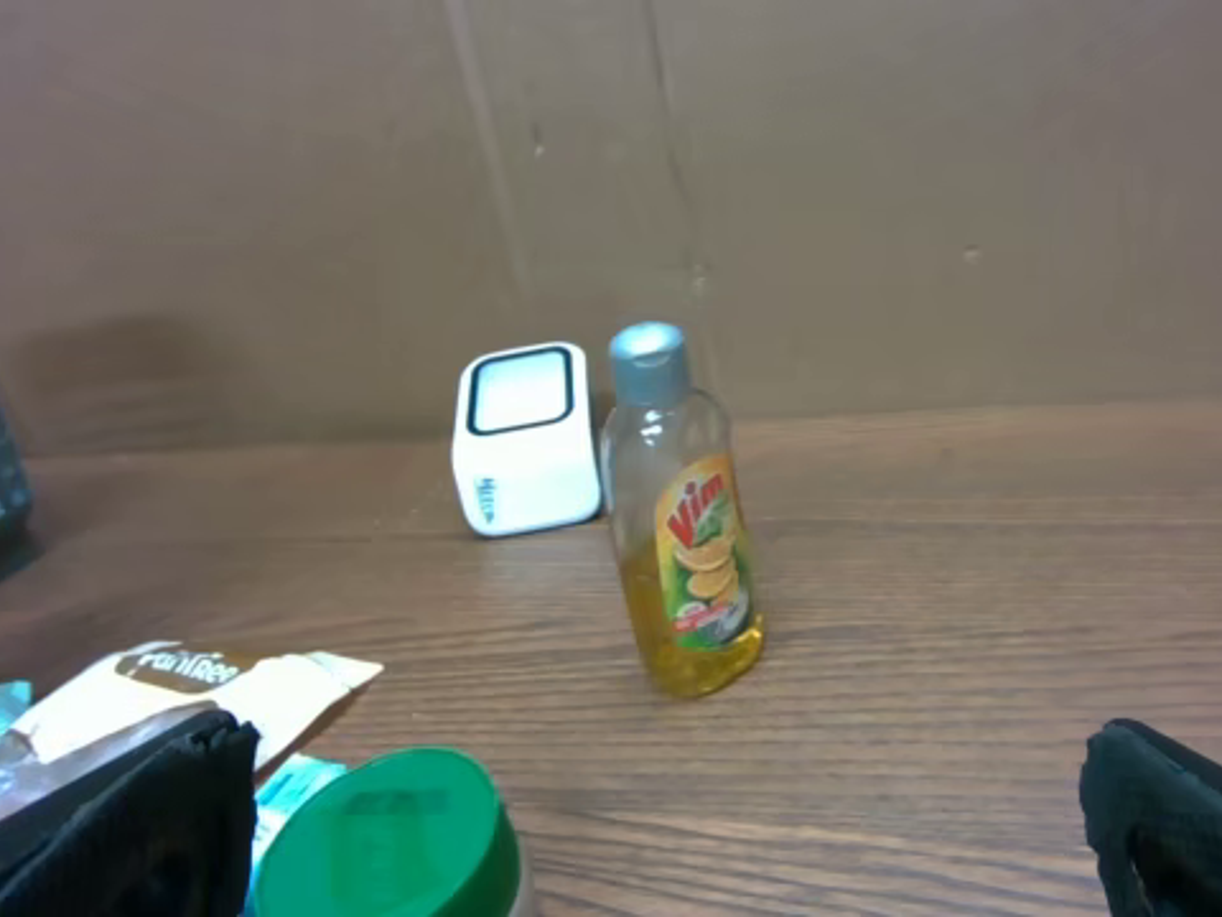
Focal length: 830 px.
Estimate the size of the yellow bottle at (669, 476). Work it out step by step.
Real span: about 16.5 cm
Opposite edges: (643, 323), (707, 692)
Span in the image = sqrt((707 - 643)^2 + (692 - 323)^2) = 375 px
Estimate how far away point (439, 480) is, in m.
0.636
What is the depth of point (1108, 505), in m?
0.455
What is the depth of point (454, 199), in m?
0.625
